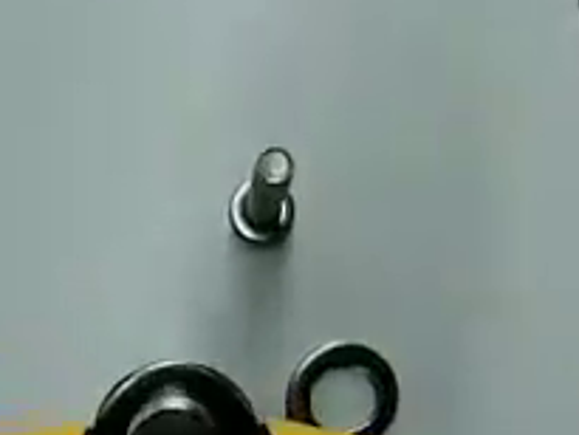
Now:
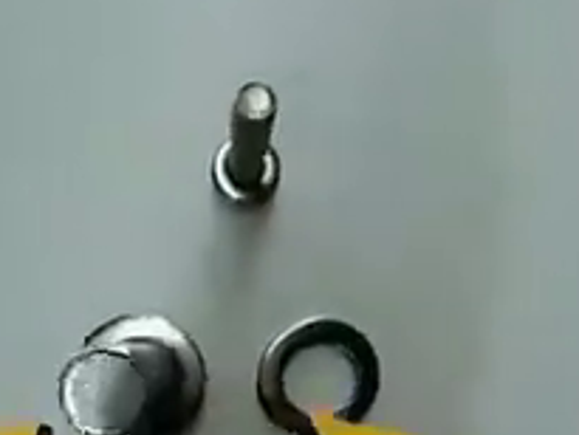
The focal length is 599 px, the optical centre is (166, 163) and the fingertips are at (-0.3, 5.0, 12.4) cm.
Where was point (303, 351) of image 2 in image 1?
[326, 374]
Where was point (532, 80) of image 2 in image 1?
[526, 98]
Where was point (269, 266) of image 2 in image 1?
[290, 298]
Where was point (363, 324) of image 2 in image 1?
[380, 348]
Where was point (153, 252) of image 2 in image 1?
[173, 287]
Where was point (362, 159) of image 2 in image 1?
[368, 190]
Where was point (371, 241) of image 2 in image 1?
[382, 267]
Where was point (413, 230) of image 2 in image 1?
[420, 254]
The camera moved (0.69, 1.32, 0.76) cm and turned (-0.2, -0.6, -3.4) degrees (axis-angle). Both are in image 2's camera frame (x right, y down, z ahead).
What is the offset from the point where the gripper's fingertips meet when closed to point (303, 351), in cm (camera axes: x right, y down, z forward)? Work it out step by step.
Match in image 1: (326, 374)
Lens distortion: too large to triangulate
Depth ~ 16.8 cm
Right of the camera ~ 4.0 cm
Down from the camera ~ 5.6 cm
Offset = (right, down, depth) - fingertips = (4.0, 5.6, 16.8) - (-0.3, 5.0, 12.4) = (4.3, 0.6, 4.4) cm
Between the fingers? no
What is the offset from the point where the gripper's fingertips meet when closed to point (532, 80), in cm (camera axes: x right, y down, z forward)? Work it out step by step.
Match in image 1: (526, 98)
Lens distortion: too large to triangulate
Depth ~ 18.8 cm
Right of the camera ~ 13.4 cm
Down from the camera ~ -3.0 cm
Offset = (right, down, depth) - fingertips = (13.4, -3.0, 18.8) - (-0.3, 5.0, 12.4) = (13.7, -8.0, 6.4) cm
Between the fingers? no
